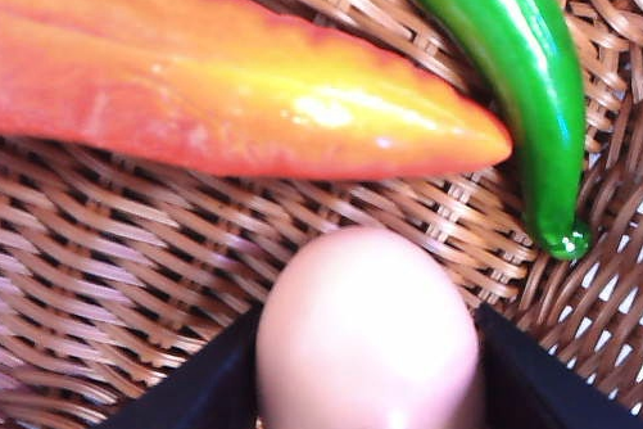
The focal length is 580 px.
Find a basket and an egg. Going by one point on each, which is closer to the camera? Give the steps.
Basket: at (100, 263), depth ≈ 12.6 cm
Egg: at (371, 387), depth ≈ 8.8 cm
Comparison: 8.8 < 12.6
Closer to the camera: egg
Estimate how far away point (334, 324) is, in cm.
9.2
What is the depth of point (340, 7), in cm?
11.8
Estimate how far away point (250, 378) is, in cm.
10.1
